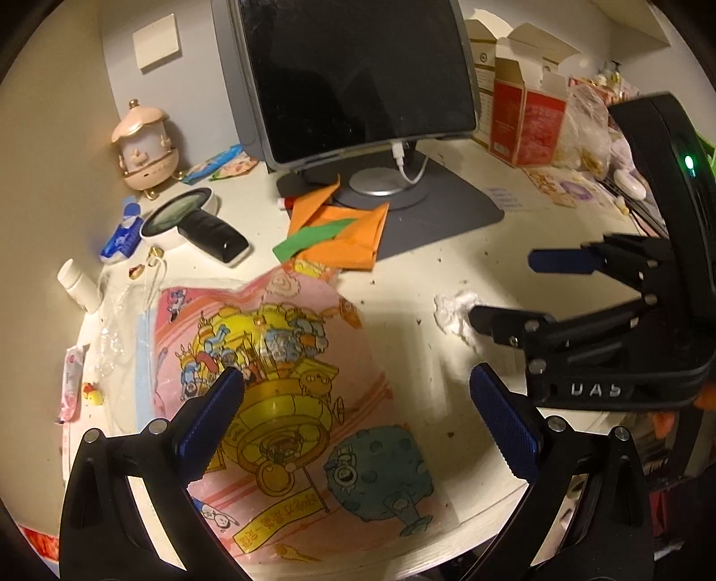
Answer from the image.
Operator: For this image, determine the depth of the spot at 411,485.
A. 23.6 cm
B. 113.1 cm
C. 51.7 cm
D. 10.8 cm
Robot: D
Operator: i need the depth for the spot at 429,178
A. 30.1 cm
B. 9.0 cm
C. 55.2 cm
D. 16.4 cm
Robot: A
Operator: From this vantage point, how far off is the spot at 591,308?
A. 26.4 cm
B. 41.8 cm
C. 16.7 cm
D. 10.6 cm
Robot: C
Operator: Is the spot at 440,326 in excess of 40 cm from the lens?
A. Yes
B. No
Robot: B
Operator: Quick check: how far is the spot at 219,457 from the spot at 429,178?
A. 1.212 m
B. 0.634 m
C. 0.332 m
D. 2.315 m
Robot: C
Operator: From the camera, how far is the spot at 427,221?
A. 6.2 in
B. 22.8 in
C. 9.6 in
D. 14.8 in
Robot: C
